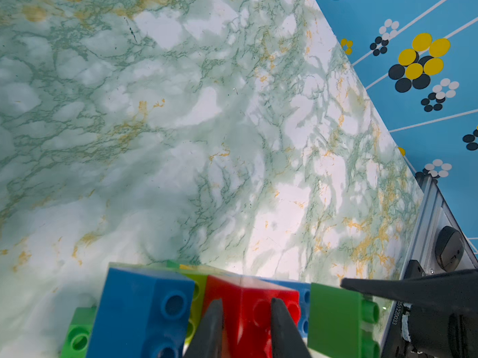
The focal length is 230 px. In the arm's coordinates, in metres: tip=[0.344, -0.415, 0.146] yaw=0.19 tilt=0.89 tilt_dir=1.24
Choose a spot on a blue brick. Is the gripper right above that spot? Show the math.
Blue brick: pixel (143, 313)
Where the gripper would land: (240, 312)
Offset right in the image ≈ -0.038 m
Offset up in the image ≈ 0.003 m
Image right, in the arm's axes = (cos(yaw), sin(yaw)) = (cos(0.19), sin(0.19)) = (0.982, 0.189)
Image up, in the arm's axes = (-sin(yaw), cos(yaw)) = (-0.189, 0.982)
Move = offset right × image right + offset up × image up = -0.038 × (0.982, 0.189) + 0.003 × (-0.189, 0.982) = (-0.038, -0.004) m
New position = tip + move = (0.344, -0.415) + (-0.038, -0.004) = (0.306, -0.419) m
Length of the move = √((-0.038)² + (-0.004)²) = 0.038 m
Lined up (within 0.02 m)? 0.038 ≥ 0.02, so no
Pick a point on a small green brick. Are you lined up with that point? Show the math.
Small green brick: pixel (340, 307)
Where the gripper would land: (240, 312)
Offset right in the image ≈ 0.057 m
Offset up in the image ≈ -0.003 m
Image right, in the arm's axes = (cos(yaw), sin(yaw)) = (cos(0.19), sin(0.19)) = (0.982, 0.189)
Image up, in the arm's axes = (-sin(yaw), cos(yaw)) = (-0.189, 0.982)
Move = offset right × image right + offset up × image up = 0.057 × (0.982, 0.189) + (-0.003) × (-0.189, 0.982) = (0.057, 0.008) m
New position = tip + move = (0.344, -0.415) + (0.057, 0.008) = (0.401, -0.407) m
Length of the move = √(0.057² + 0.008²) = 0.058 m
Lined up (within 0.02 m)? 0.058 ≥ 0.02, so no
